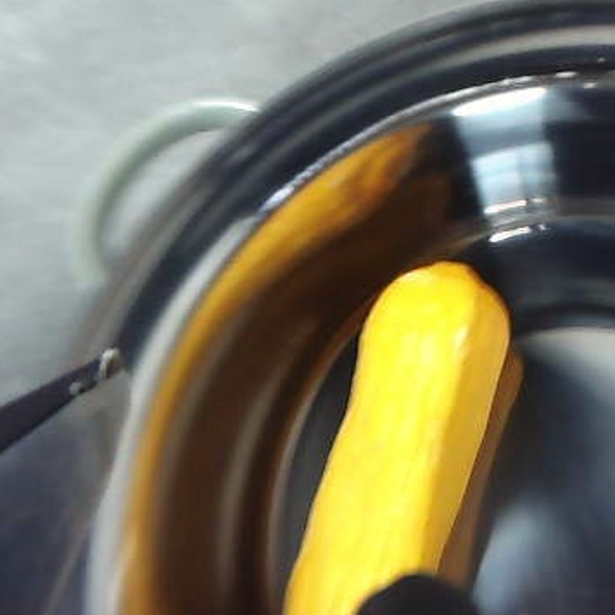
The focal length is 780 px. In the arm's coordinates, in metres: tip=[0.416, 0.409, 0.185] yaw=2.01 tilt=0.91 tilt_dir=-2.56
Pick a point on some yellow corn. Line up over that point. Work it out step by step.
Yellow corn: at (417, 436)
Going straight down, the gripper lands at: (459, 487)
Offset right in the picture ≈ -0.010 m
Offset up in the picture ≈ 0.011 m
Picture right, in the arm's axes = (cos(yaw), sin(yaw)) = (cos(2.01), sin(2.01)) = (-0.425, 0.905)
Picture up, in the arm's axes = (-sin(yaw), cos(yaw)) = (-0.905, -0.425)
Move = offset right · picture right + offset up · picture up = -0.010 · (-0.425, 0.905) + 0.011 · (-0.905, -0.425) = (-0.006, -0.014) m
Target = tip + move = (0.416, 0.409) + (-0.006, -0.014) = (0.410, 0.395) m
Distance to move = √((-0.006)² + (-0.014)²) = 0.015 m
Lined up before the move (within 0.02 m)? 0.015 < 0.02, so yes
